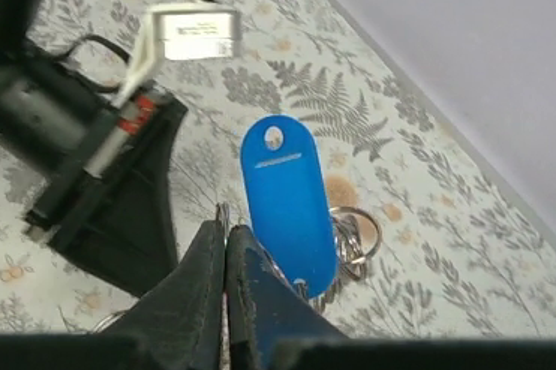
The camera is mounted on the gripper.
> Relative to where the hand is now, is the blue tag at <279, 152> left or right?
Right.
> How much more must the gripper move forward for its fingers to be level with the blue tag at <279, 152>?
1.7 centimeters.
